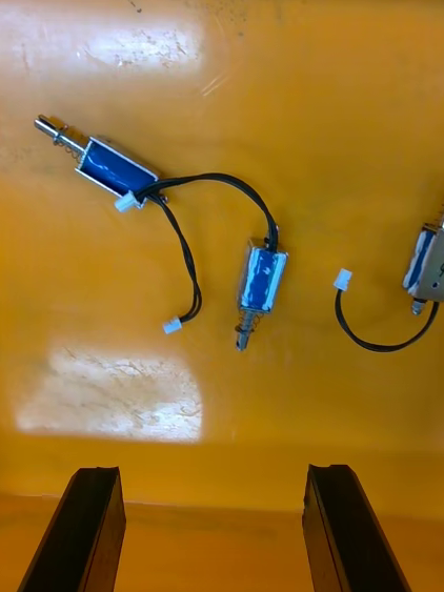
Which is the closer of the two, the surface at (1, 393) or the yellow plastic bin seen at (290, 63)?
the yellow plastic bin seen at (290, 63)
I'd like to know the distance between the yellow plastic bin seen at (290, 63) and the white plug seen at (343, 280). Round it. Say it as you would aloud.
nine centimetres
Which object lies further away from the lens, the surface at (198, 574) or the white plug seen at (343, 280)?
the surface at (198, 574)
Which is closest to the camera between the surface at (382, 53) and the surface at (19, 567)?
the surface at (382, 53)
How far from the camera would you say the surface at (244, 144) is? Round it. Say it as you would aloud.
seventeen centimetres
